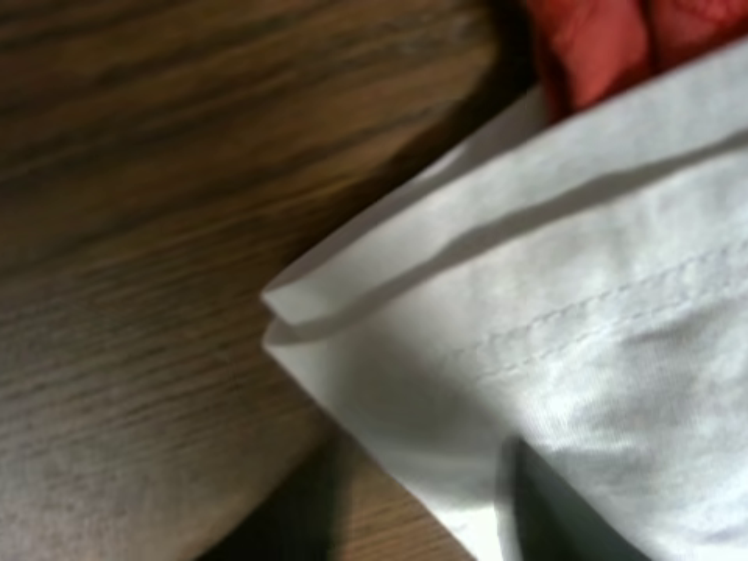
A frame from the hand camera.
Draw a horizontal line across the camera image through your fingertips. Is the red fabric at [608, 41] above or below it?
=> above
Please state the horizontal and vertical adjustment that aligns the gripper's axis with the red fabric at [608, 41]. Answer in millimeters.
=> 28 right, then 72 up
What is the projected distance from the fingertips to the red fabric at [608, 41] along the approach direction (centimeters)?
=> 1.1
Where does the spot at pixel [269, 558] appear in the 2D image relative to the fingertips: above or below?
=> below
